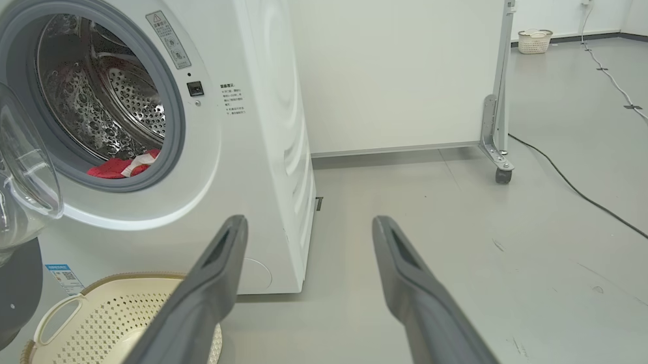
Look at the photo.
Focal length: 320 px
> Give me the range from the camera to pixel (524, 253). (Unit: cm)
roughly 74.5 cm
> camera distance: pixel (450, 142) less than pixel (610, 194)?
no
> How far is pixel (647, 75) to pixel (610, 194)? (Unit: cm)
roughly 135.3 cm
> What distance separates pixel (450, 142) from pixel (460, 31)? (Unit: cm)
roughly 33.1 cm
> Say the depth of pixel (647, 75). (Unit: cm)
roughly 175.7 cm
